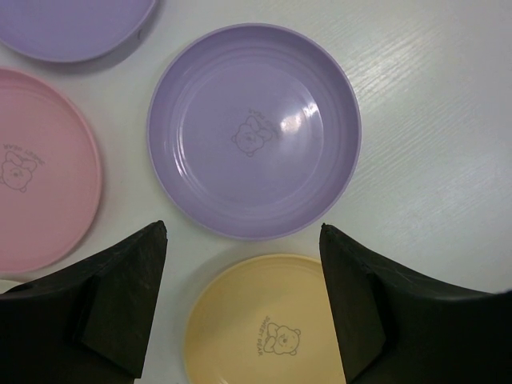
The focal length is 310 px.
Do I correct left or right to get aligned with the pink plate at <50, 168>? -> left
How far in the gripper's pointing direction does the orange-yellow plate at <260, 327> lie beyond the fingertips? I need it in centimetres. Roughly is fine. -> 2
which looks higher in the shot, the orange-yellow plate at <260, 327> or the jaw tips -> the jaw tips
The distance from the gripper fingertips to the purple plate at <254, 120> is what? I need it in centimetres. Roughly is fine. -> 18
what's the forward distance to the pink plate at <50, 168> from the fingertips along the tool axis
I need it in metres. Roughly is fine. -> 0.14
